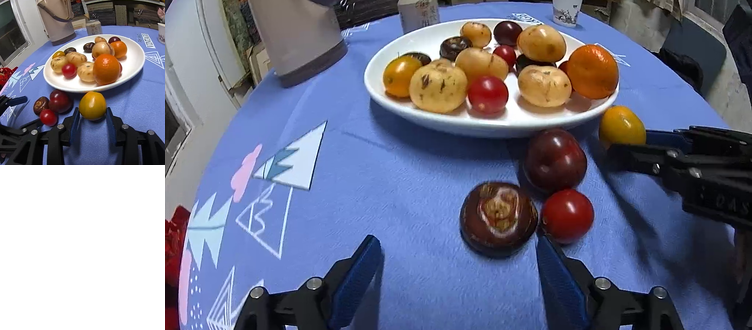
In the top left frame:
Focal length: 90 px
1. Let me know whether the yellow-orange tomato seen at x=93, y=107 exceeds 60 millimeters in width.
no
2. Of the two, the yellow-orange tomato seen at x=93, y=107 and the white plate seen at x=137, y=53, which is closest to the camera?
the yellow-orange tomato
